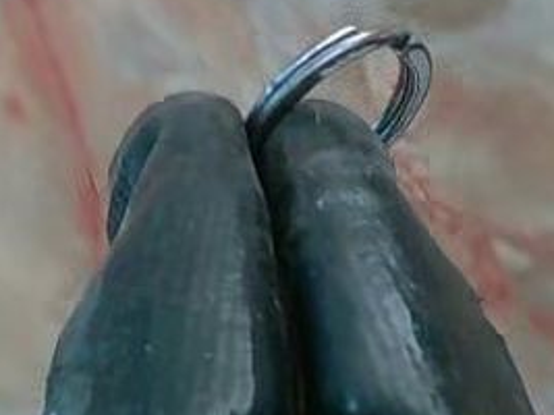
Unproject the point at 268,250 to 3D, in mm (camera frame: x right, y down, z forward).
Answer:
(-1, 3, 66)

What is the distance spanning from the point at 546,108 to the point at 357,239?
40.6 centimetres

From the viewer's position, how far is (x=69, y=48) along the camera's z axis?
0.368 meters

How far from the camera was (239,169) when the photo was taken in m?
0.073

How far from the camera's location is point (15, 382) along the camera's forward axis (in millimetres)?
469

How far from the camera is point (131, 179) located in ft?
0.257

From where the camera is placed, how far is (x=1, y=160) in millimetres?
391

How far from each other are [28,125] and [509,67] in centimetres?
24.0

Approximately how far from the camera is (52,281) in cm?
43.6

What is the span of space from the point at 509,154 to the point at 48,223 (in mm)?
245

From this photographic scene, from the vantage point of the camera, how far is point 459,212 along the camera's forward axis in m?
0.470

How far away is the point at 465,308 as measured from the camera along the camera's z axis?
0.215 feet

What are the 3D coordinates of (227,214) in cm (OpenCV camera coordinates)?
(-0.4, 0.0, 6.5)

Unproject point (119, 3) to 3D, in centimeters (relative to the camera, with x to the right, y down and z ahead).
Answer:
(-7.2, -9.2, 36.2)

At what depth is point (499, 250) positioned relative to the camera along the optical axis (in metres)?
0.492

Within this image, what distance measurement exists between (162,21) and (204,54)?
0.026 metres

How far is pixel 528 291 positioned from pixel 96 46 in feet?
0.973
